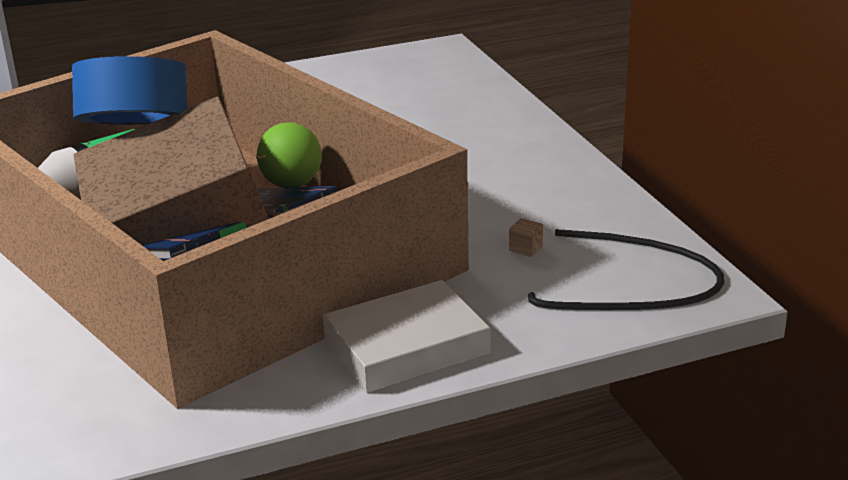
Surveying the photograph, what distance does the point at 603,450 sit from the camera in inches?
75.88

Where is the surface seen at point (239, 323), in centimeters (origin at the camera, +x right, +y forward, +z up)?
(-14.2, 96.7, -6.4)

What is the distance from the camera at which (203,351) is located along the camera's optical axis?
954mm

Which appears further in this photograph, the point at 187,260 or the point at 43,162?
the point at 43,162

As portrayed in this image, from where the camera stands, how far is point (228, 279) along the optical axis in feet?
3.10

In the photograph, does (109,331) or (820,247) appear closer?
(109,331)

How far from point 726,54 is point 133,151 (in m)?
0.76

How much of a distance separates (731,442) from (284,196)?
0.84 metres

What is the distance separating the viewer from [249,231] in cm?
95.0

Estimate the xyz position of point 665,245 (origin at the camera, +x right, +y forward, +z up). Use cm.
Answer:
(21.9, 113.9, -0.5)

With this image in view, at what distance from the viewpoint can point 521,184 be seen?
1264 mm

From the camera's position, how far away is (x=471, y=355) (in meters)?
1.00

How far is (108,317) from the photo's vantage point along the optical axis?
39.61 inches

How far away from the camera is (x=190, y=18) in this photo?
3672 millimetres

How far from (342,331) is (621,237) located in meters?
0.30

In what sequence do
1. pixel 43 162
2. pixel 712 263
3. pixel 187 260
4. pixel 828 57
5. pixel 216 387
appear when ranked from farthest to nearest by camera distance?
pixel 828 57, pixel 43 162, pixel 712 263, pixel 216 387, pixel 187 260

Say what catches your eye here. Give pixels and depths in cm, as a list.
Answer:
- block (525,237): 113.1 cm

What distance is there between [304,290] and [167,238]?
14.1 centimetres
